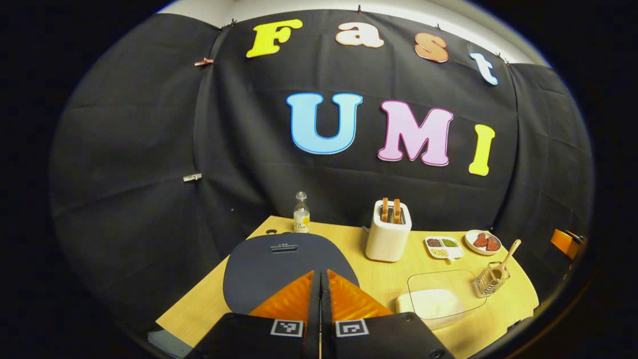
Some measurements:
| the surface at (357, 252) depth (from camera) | 59.1 centimeters |
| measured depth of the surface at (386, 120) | 71.2 centimeters |
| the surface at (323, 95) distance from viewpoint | 73.0 centimeters |
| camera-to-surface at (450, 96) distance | 61.8 centimeters |
